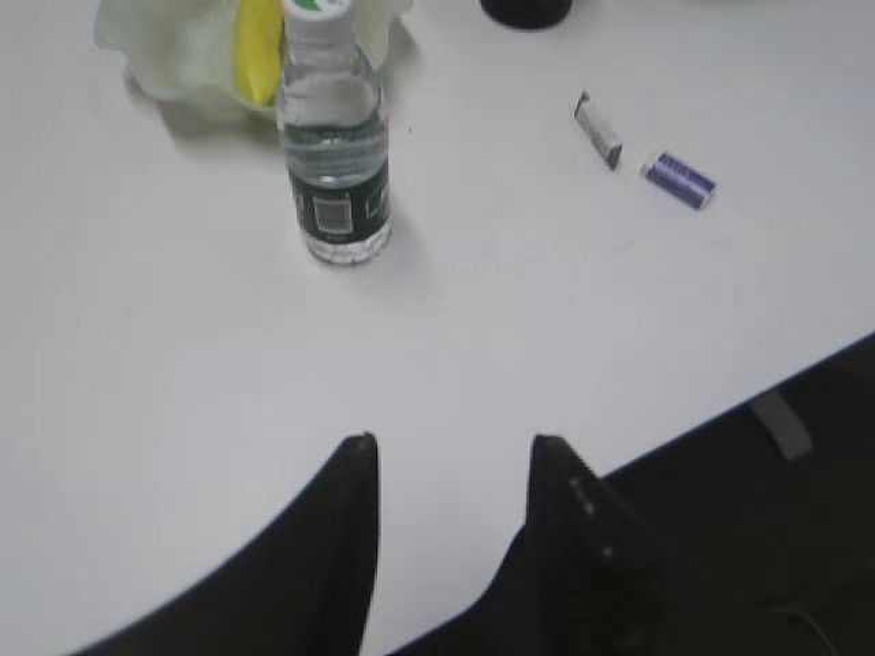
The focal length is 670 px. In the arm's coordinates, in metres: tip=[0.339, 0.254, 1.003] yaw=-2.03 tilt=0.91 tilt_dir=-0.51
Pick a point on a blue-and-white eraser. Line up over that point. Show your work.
Blue-and-white eraser: pixel (663, 170)
Going straight down, the gripper lands at: (414, 629)
Gap right in the image ≈ 0.168 m
Gap up in the image ≈ 0.293 m
Image right, in the arm's axes = (cos(yaw), sin(yaw)) = (cos(-2.03), sin(-2.03)) = (-0.443, -0.896)
Image up, in the arm's axes = (-sin(yaw), cos(yaw)) = (0.896, -0.443)
Move = gap right · image right + gap up · image up = 0.168 · (-0.443, -0.896) + 0.293 · (0.896, -0.443) = (0.188, -0.280) m
New position = tip + move = (0.339, 0.254) + (0.188, -0.280) = (0.527, -0.026) m
Distance to move = √(0.188² + (-0.280)²) = 0.337 m
Already lined up (within 0.02 m)? 0.337 ≥ 0.02, so no
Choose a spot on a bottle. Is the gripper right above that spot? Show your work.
Bottle: pixel (332, 119)
Going straight down, the gripper lands at: (414, 629)
Gap right in the image ≈ -0.049 m
Gap up in the image ≈ 0.214 m
Image right, in the arm's axes = (cos(yaw), sin(yaw)) = (cos(-2.03), sin(-2.03)) = (-0.443, -0.896)
Image up, in the arm's axes = (-sin(yaw), cos(yaw)) = (0.896, -0.443)
Move = gap right · image right + gap up · image up = -0.049 · (-0.443, -0.896) + 0.214 · (0.896, -0.443) = (0.213, -0.051) m
New position = tip + move = (0.339, 0.254) + (0.213, -0.051) = (0.552, 0.203) m
Distance to move = √(0.213² + (-0.051)²) = 0.219 m
Lined up (within 0.02 m)? 0.219 ≥ 0.02, so no
